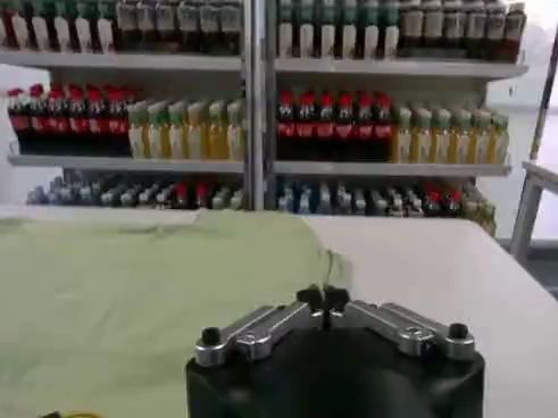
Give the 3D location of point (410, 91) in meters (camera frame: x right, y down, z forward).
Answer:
(0.575, -0.511, 1.596)

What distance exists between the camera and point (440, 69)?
50.56 inches

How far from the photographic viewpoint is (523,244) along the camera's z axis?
122.3 centimetres

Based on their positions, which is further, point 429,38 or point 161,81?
point 161,81

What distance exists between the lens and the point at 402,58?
1314mm

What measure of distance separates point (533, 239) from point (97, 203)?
2326 millimetres

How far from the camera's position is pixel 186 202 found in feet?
4.920

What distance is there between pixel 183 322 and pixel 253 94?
983mm

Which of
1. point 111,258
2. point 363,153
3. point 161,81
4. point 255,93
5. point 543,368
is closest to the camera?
point 543,368

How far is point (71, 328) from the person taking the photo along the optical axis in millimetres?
405

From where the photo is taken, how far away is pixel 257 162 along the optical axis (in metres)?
1.338

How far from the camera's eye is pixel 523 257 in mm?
1233

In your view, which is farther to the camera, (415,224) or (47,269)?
(415,224)

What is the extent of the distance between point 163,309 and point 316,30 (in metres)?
1.187

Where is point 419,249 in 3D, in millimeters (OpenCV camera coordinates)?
(223, 63, 575)

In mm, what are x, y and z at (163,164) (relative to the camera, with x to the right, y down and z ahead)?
(-424, -165, 1438)

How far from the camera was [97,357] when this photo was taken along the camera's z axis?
36.2 cm

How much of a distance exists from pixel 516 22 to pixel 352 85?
630 mm

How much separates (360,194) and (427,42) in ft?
2.002

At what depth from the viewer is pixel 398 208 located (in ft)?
4.622

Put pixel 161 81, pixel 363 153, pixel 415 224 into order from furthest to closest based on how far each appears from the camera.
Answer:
pixel 161 81
pixel 363 153
pixel 415 224

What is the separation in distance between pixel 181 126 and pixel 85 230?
84.4 centimetres
